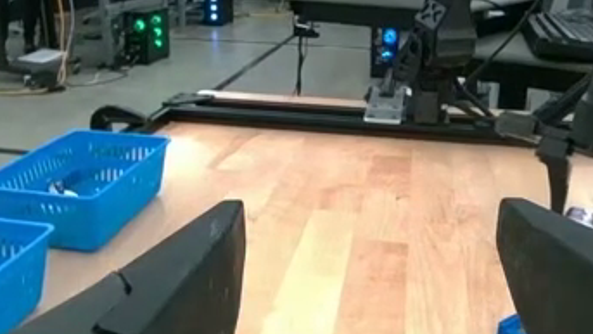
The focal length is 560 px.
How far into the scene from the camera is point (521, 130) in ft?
1.607

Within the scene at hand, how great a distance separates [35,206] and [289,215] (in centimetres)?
22.3

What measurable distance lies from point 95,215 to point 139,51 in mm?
3980

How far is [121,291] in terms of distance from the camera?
71 millimetres

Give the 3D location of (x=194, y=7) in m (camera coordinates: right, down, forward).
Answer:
(-0.943, -1.477, 5.126)

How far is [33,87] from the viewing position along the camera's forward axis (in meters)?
3.655

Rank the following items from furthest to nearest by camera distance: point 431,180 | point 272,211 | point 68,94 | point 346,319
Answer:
point 68,94
point 431,180
point 272,211
point 346,319

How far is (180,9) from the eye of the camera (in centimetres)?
487.6

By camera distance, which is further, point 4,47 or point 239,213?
point 4,47

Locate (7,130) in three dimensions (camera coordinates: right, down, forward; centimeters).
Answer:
(-150.7, -19.4, 296.6)

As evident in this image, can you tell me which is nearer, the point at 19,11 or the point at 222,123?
the point at 222,123

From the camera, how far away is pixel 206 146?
2.372ft

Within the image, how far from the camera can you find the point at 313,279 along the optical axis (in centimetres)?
45.0

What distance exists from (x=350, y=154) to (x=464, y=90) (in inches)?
7.76

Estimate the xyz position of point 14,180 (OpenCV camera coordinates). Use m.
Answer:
(-0.253, 0.012, 0.514)

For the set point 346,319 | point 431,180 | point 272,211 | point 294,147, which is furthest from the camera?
point 294,147

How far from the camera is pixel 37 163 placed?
0.540 metres

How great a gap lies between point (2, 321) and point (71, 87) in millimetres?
3581

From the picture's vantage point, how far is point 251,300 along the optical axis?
42.4 centimetres

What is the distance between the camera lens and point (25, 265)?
1.236 ft

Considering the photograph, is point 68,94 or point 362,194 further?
point 68,94

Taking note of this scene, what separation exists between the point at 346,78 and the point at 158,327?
3301 millimetres

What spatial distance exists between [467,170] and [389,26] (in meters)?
0.544
